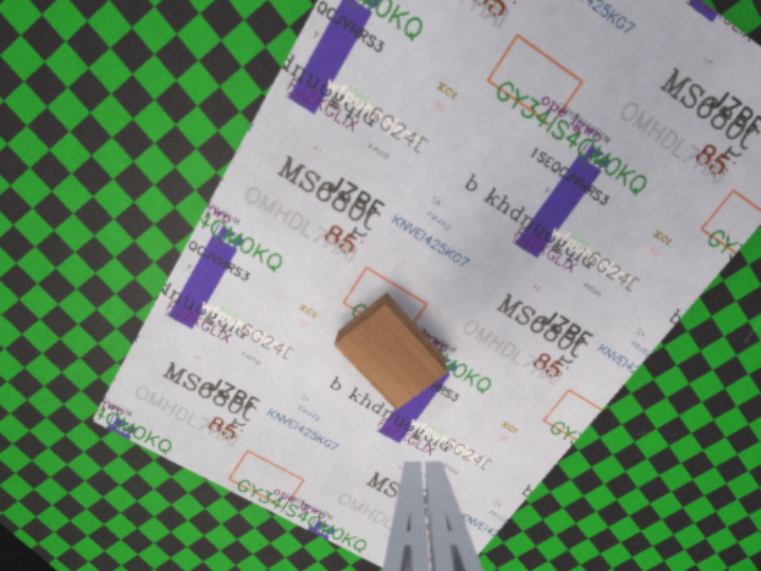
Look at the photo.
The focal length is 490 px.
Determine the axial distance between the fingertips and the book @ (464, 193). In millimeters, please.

52

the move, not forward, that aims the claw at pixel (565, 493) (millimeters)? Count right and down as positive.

(63, 66)

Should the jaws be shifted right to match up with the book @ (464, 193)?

yep

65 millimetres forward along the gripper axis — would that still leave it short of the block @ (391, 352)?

nope

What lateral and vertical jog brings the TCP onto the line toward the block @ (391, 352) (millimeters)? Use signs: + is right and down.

(-8, -11)

